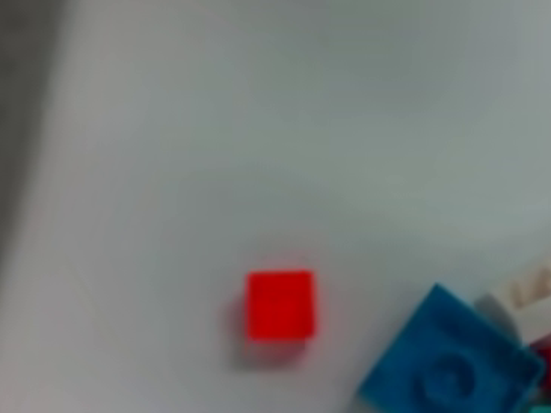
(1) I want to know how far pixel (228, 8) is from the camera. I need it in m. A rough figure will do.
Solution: 0.24m
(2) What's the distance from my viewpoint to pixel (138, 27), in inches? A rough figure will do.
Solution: 9in
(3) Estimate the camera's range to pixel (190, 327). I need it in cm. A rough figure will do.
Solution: 22cm
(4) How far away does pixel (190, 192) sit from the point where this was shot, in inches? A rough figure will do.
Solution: 9in
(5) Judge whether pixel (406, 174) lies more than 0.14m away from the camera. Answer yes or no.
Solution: yes
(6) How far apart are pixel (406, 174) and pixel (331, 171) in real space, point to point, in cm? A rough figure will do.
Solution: 2cm
